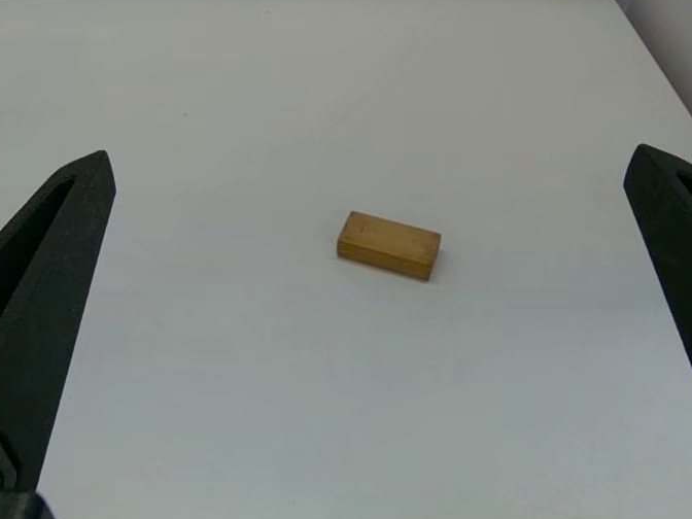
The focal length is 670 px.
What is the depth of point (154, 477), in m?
0.290
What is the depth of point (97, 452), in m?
0.299
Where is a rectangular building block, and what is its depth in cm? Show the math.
Pixel: (388, 244)
Endpoints: (340, 233), (437, 258)
Size in pixels = √((437 − 340)² + (258 − 233)²) = 100 px
Real size ≈ 5.6 cm
Depth = focal length × real size / size in pixels = 670 × 5.6 / 100 = 37.5 cm
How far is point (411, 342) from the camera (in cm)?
34.2
